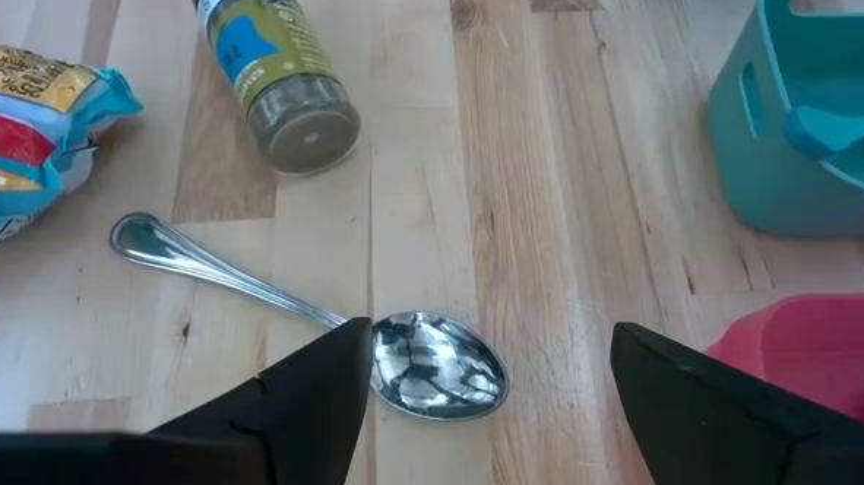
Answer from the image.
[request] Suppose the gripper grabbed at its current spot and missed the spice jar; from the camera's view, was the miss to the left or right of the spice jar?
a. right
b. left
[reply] a
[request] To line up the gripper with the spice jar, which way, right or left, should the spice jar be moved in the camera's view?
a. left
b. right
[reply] b
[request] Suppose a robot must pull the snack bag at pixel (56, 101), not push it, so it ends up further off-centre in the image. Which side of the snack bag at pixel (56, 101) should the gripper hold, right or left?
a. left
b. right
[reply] a
